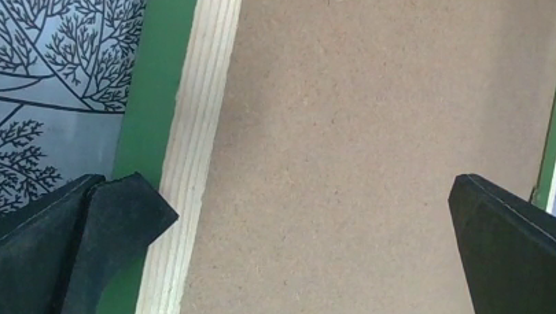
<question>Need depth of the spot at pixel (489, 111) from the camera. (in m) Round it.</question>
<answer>0.32 m</answer>
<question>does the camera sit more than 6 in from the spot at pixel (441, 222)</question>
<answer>Yes</answer>
